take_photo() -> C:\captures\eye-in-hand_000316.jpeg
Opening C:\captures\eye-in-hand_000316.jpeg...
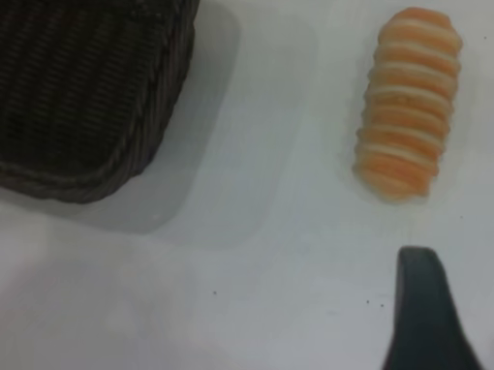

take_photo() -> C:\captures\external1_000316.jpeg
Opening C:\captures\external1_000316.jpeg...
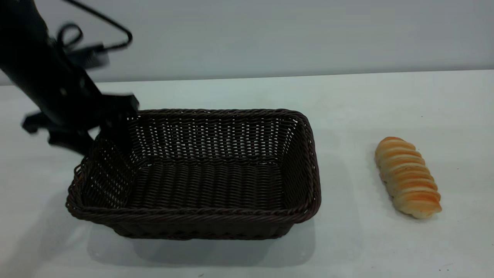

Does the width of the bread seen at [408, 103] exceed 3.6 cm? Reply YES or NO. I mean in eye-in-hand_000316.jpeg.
YES
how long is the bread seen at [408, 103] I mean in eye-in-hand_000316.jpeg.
14.8 cm
